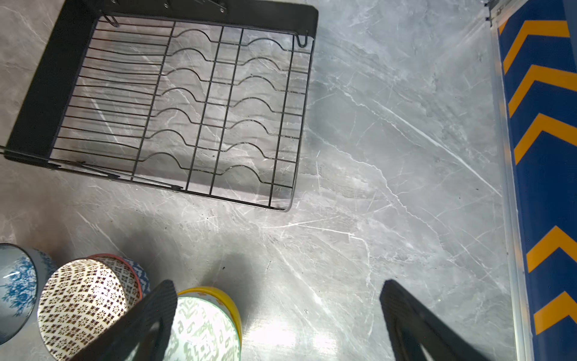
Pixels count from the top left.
Looking at the image, does the red-rimmed bowl at (130,273) sit to the right of the end effector? True or false?
Answer: false
Estimate depth: the red-rimmed bowl at (130,273).
Answer: 0.255 meters
